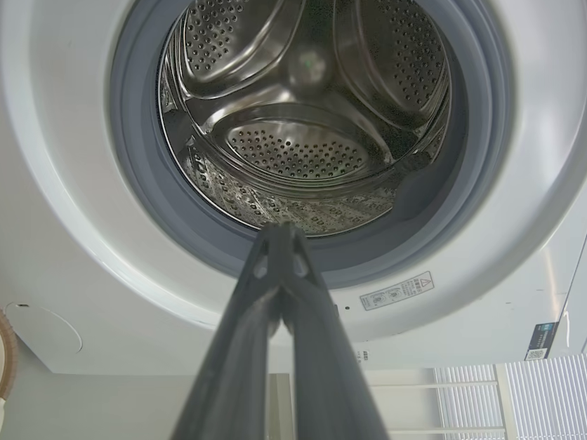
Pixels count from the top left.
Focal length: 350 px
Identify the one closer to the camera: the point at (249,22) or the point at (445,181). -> The point at (445,181)
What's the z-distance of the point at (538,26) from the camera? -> Roughly 24.1 centimeters
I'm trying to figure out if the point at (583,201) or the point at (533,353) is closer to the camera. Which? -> The point at (583,201)
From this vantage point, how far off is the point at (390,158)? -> Roughly 71.9 centimeters
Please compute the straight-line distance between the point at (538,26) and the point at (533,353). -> Roughly 36.1 centimeters
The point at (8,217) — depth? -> Roughly 36.1 centimeters
